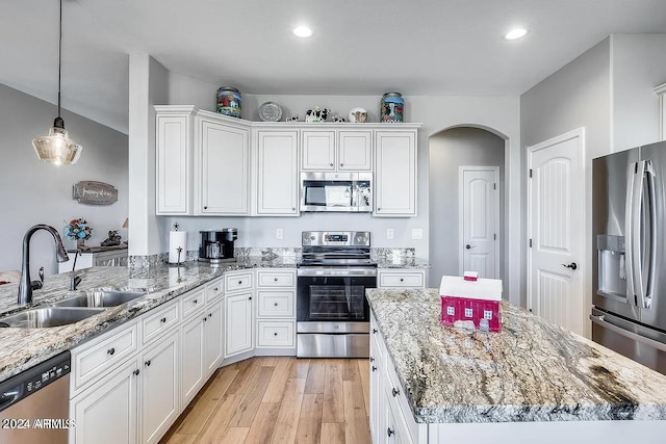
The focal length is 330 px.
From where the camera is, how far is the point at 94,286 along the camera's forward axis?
1999 mm

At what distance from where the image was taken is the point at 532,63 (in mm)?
2934

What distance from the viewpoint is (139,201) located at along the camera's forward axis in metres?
2.85

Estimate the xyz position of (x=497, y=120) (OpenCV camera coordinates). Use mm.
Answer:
(1857, -1148, 3711)

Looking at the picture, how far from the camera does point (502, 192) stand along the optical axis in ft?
15.7

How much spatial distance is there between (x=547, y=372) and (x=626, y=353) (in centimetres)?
170

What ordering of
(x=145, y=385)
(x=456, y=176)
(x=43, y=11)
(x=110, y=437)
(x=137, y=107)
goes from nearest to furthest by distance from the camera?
(x=110, y=437) < (x=145, y=385) < (x=43, y=11) < (x=137, y=107) < (x=456, y=176)

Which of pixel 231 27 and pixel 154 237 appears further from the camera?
pixel 154 237

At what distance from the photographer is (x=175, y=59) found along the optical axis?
292 centimetres

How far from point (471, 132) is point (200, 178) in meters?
3.80

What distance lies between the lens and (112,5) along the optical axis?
2.17m

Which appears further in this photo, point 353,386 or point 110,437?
point 353,386

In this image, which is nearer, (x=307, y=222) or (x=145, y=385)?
(x=145, y=385)

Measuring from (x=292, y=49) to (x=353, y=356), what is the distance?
2.76 m

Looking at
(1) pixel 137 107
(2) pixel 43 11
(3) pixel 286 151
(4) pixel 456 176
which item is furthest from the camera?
(4) pixel 456 176

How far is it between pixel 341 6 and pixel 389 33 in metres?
0.48

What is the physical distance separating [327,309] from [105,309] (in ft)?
6.21

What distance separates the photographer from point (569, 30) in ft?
7.86

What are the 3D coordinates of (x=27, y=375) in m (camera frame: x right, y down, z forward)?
(-0.97, 0.49, 1.04)

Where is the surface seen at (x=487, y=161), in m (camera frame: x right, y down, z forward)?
(2.26, -0.88, 4.82)

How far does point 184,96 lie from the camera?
3260 millimetres

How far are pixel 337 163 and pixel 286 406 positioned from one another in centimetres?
222

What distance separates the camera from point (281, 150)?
11.2 feet
